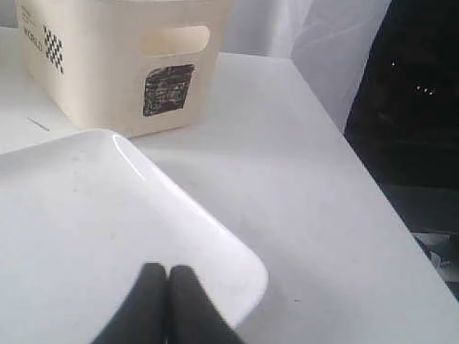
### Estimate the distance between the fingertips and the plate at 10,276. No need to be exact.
23 cm

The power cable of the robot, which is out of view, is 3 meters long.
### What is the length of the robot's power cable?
The robot's power cable is 3 meters long.

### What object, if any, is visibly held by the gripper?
No visible object

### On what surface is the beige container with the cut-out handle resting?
On the white table

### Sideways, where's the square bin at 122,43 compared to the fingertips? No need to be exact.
left 4 cm

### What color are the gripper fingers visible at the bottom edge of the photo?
The gripper fingers are black.

